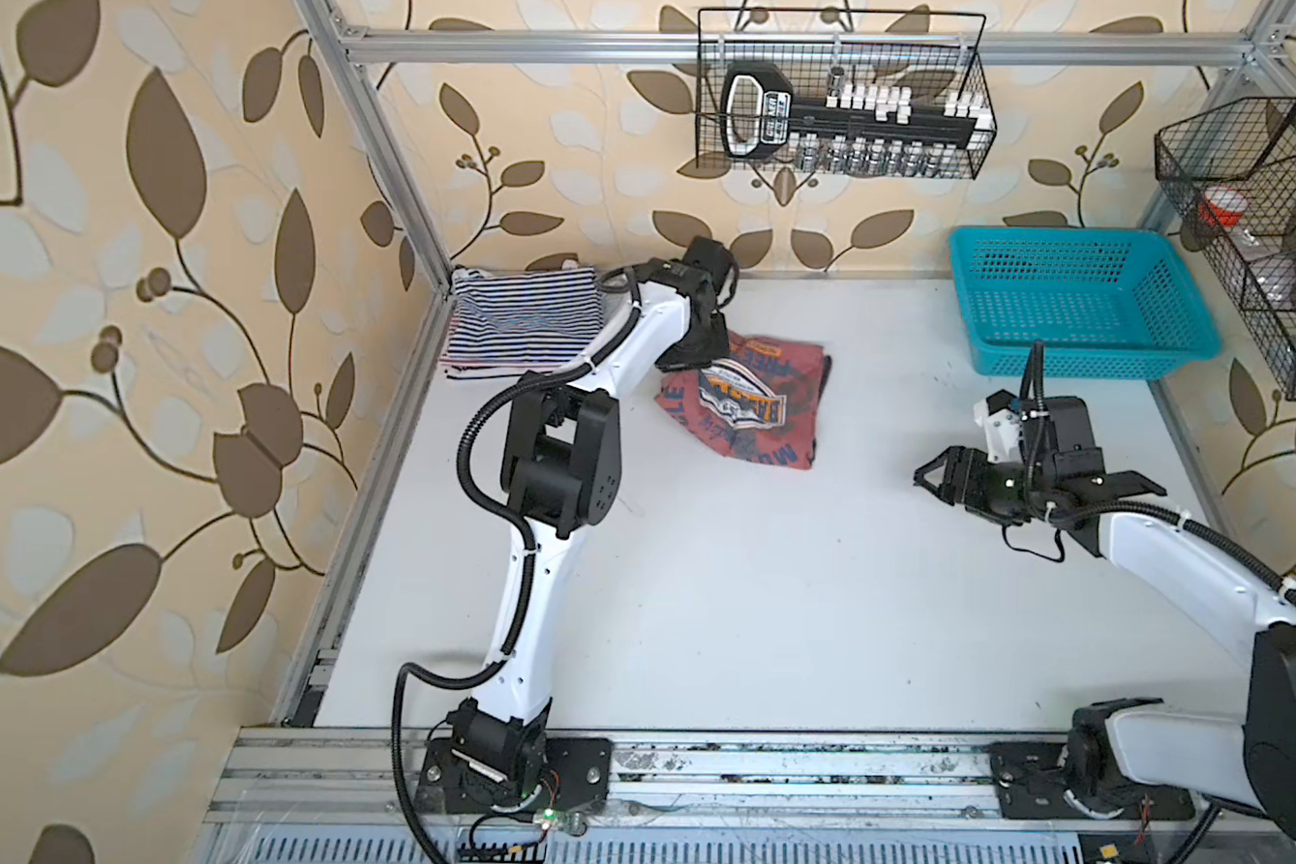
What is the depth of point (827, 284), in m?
1.238
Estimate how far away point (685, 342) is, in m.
0.870
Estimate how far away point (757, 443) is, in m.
0.965
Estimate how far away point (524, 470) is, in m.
0.631
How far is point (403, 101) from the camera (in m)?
1.012
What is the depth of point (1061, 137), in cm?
106.0
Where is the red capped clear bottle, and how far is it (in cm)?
(1263, 266), 71.6 cm
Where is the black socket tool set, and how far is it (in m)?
(840, 128), 0.860 m
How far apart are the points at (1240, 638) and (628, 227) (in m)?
0.966
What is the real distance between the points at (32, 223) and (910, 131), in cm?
81.6
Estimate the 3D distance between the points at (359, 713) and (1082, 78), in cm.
120.4
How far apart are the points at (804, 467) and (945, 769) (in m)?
0.382
